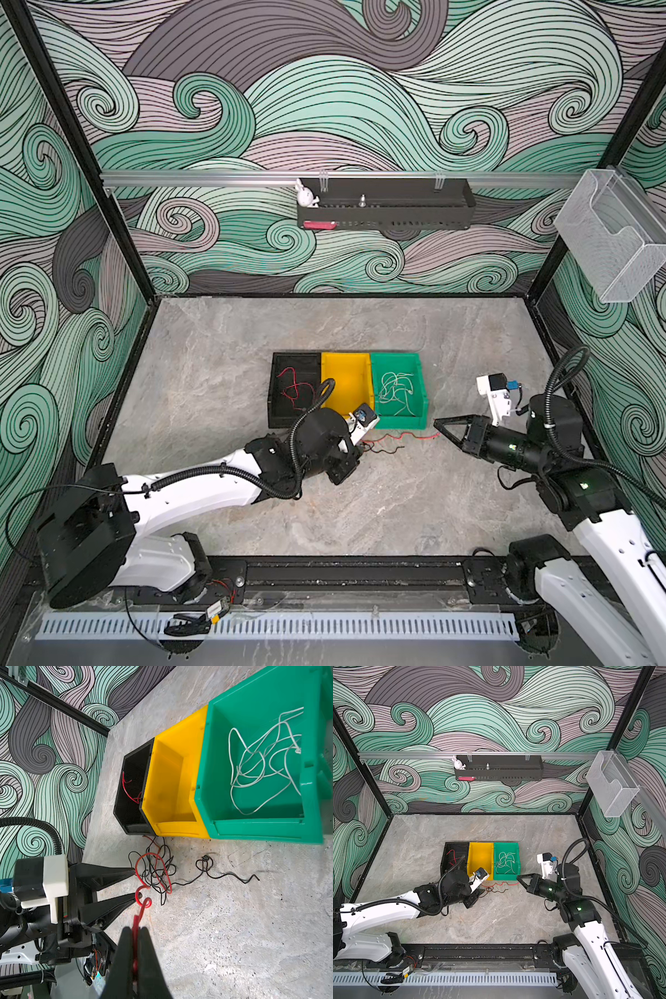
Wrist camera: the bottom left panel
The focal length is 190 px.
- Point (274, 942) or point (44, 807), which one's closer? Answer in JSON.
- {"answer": "point (274, 942)"}
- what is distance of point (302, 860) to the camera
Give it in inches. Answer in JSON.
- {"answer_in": 9.5}
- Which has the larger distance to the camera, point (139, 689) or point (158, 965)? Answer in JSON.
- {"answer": "point (139, 689)"}
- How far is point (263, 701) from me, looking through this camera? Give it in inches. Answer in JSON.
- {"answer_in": 10.3}
